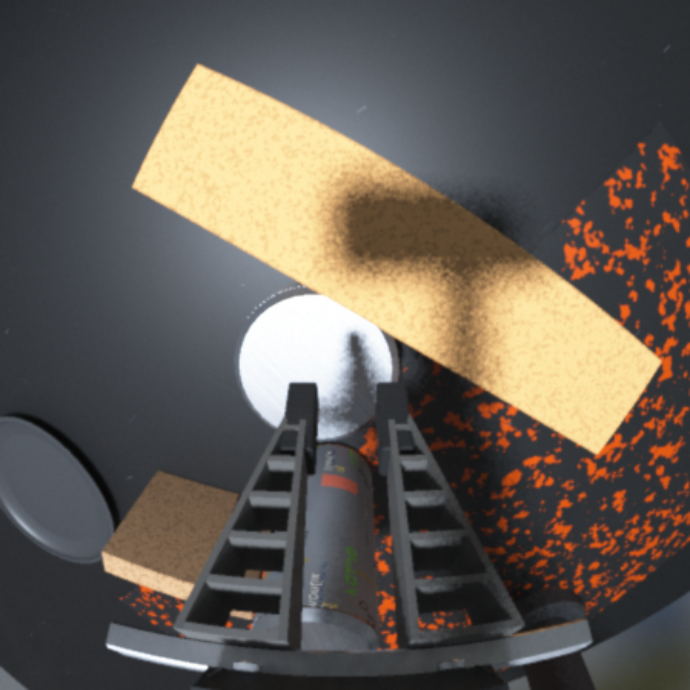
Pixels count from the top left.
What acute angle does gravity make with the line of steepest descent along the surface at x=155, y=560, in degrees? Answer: 0
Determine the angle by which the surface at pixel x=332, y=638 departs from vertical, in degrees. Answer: 90
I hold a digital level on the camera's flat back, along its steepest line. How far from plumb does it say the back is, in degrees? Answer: 73
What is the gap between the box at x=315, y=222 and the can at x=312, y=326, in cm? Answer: 0.5
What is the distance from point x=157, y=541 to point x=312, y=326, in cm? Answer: 15.6
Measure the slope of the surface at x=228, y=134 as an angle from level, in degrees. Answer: 0
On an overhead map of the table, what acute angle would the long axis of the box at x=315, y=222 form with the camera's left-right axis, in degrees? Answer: 30
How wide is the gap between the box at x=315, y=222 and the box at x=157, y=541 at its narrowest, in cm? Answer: 16.9
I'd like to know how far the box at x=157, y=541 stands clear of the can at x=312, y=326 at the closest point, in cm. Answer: 7.9
